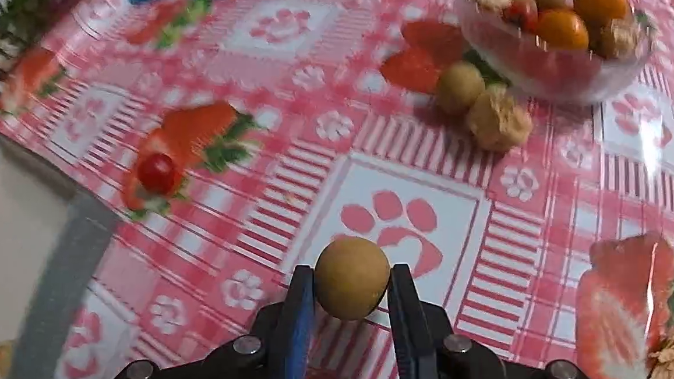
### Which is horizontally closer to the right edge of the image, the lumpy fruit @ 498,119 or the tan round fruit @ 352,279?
the lumpy fruit

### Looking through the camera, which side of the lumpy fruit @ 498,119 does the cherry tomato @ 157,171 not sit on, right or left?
right

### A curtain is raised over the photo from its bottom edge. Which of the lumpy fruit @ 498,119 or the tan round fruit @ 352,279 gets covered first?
the tan round fruit

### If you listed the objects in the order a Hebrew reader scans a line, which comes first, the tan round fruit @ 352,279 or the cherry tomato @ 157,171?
the tan round fruit

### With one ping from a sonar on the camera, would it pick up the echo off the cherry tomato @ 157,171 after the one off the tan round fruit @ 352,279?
yes

